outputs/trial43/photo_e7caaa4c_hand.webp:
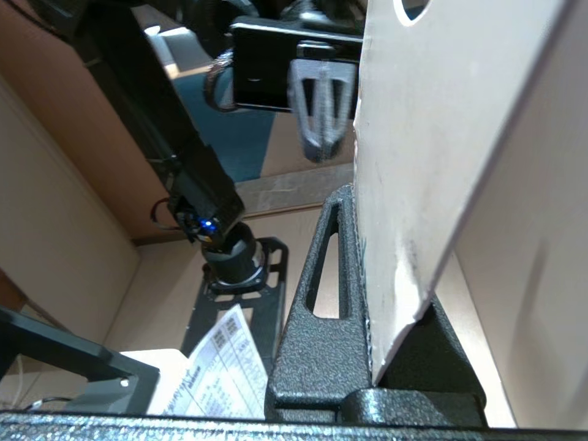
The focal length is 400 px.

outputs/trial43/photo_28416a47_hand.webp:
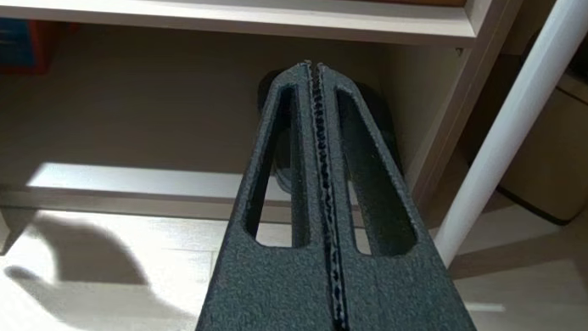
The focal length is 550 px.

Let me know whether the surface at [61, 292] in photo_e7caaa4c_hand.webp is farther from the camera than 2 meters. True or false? false
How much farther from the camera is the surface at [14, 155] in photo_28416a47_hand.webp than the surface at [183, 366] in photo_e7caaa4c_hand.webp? 0.568 meters
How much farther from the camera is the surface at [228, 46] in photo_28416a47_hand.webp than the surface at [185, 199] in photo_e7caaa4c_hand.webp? 0.589 meters
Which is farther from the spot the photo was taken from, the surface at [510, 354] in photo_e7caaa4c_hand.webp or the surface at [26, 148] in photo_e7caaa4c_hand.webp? the surface at [26, 148] in photo_e7caaa4c_hand.webp
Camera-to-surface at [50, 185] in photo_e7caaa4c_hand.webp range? 1.134 meters
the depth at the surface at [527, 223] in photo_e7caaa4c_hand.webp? 0.590 meters
